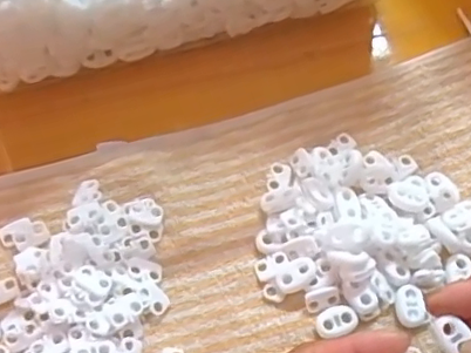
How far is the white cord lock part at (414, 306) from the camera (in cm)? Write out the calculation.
Edge pixels: (403, 285), (416, 328)
True size ≈ 2.3 cm
Size in pixels = √((416 - 403)² + (328 - 285)²) = 45 px
Focal length ≈ 650 px
Distance = focal length · true size / size in pixels = 650 · 2.3 / 45 = 33.2 cm
